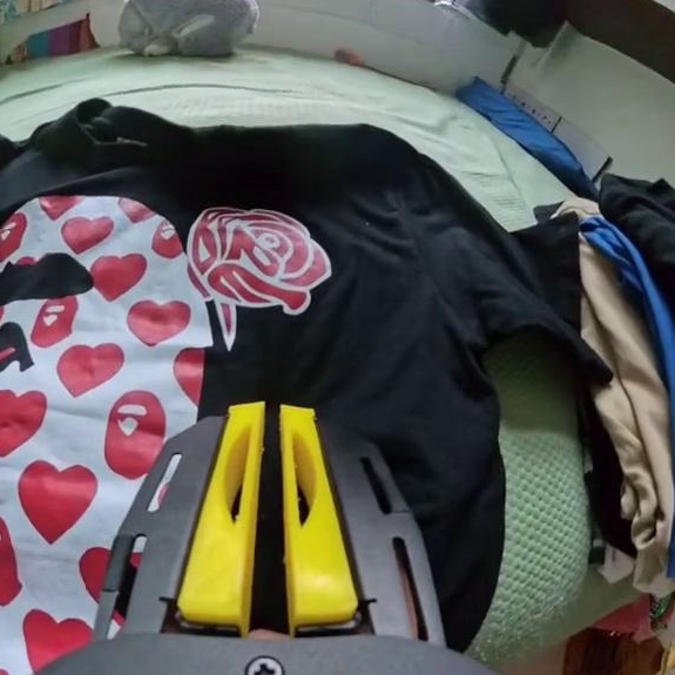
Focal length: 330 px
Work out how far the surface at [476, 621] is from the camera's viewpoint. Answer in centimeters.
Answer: 11.5 cm
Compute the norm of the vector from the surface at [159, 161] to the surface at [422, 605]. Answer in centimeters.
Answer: 32.4 cm
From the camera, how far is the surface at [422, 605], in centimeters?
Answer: 5.2 cm
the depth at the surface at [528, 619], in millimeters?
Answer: 130 mm
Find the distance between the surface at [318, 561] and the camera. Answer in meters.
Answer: 0.060 m
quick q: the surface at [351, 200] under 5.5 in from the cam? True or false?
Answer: false
